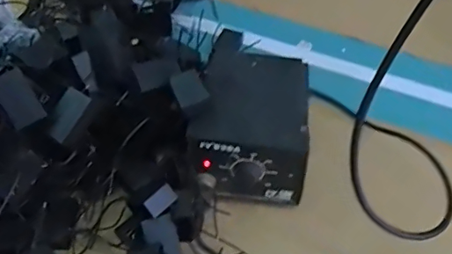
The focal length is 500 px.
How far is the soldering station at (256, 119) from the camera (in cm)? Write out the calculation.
Opposite edges: (248, 52), (249, 201)
Physical size ≈ 15.4 cm
Size in the image = √((249 − 248)² + (201 − 52)²) = 149 px
Distance from the camera = focal length × physical size ÷ size in the image = 500 × 15.4 ÷ 149 = 51.7 cm
